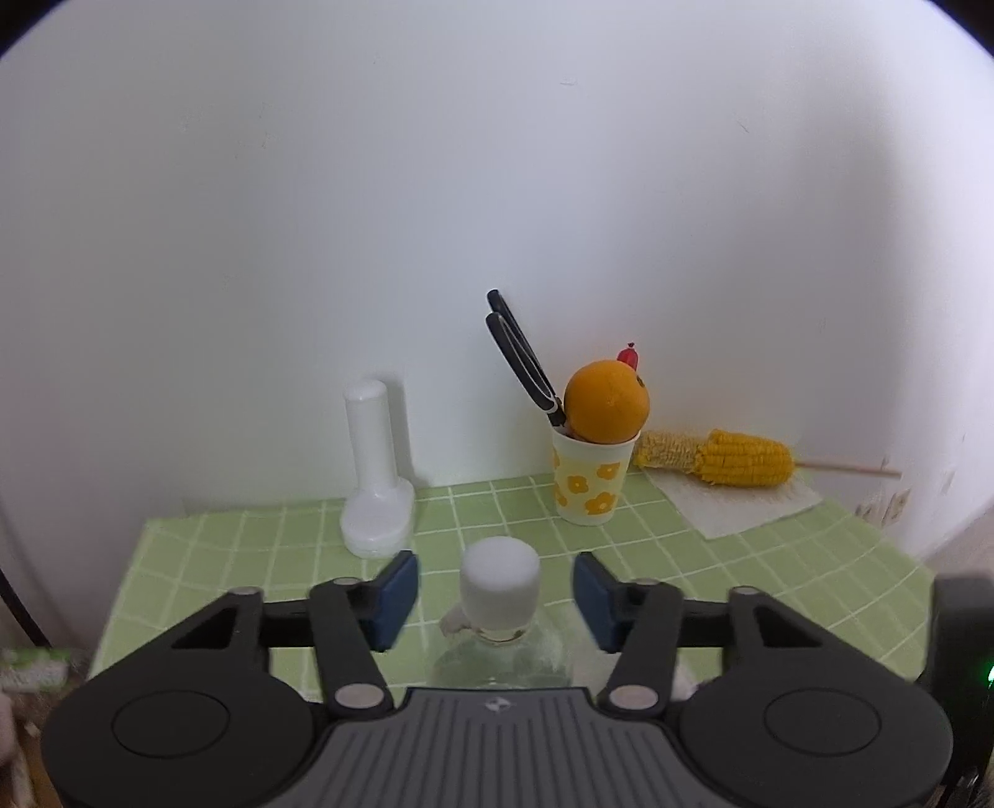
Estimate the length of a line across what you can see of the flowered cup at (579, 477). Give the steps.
Real size ≈ 5.6 cm
Edges: (553, 476), (624, 480)
Size in the image = √((624 - 553)² + (480 - 476)²) = 71 px
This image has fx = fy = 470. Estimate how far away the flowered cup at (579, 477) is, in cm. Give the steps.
Depth = focal length · real size / size in the image = 470 · 5.6 / 71 = 37.1 cm
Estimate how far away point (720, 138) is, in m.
0.31
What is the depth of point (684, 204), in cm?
33.9
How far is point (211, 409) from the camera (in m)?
0.34
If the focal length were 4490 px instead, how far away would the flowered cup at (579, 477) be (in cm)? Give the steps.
Depth = focal length · real size / size in the image = 4490 · 5.6 / 71 = 354.1 cm
